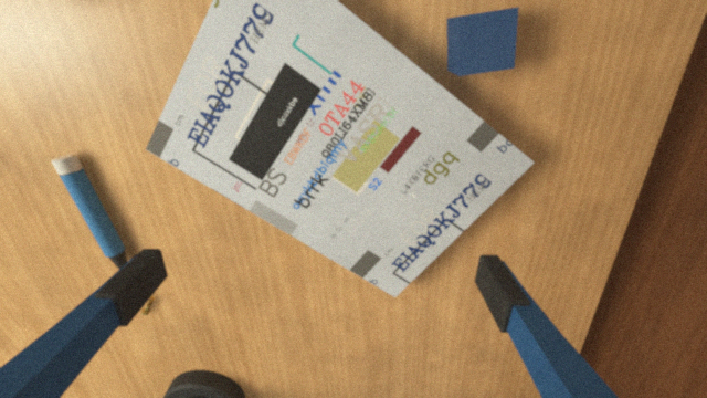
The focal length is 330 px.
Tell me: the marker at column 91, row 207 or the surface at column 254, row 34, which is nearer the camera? The surface at column 254, row 34.
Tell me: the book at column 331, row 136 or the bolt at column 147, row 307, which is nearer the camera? The book.
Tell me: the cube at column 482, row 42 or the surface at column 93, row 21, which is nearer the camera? The cube at column 482, row 42.
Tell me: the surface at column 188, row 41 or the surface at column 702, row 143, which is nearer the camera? The surface at column 188, row 41.
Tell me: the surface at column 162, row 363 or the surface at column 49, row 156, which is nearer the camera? The surface at column 49, row 156.
